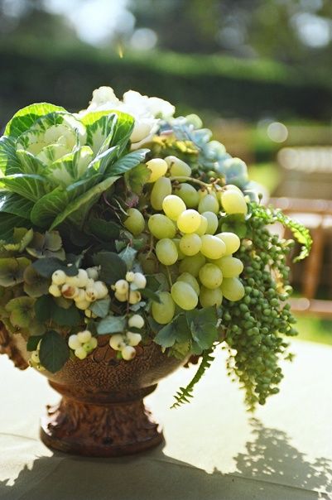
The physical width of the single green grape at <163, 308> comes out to 1.8 centimetres.
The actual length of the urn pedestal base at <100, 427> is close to 9.8 centimetres.
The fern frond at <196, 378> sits 77.2 centimetres from the camera.
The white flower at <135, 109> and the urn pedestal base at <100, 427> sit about 26.3 centimetres from each other.
